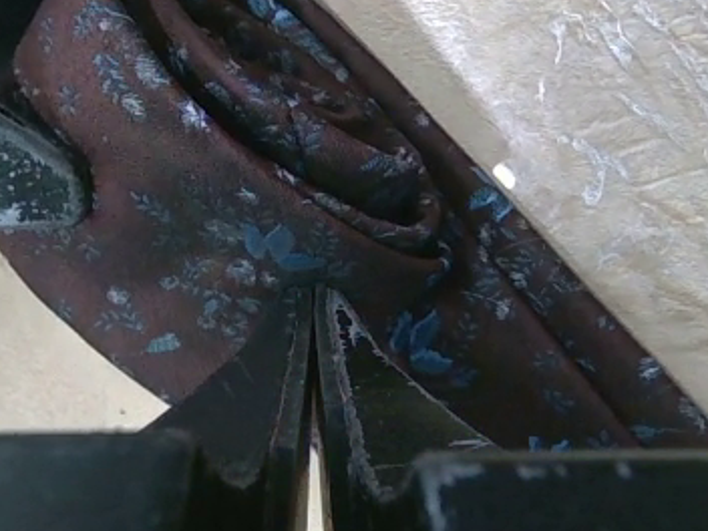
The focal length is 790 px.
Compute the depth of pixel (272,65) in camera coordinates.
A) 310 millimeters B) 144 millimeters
B

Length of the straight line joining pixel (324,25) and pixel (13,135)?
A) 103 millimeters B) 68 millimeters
B

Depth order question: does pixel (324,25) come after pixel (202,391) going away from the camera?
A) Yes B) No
A

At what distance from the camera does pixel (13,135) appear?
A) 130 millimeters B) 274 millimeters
A

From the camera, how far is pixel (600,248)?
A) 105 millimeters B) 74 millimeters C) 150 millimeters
C

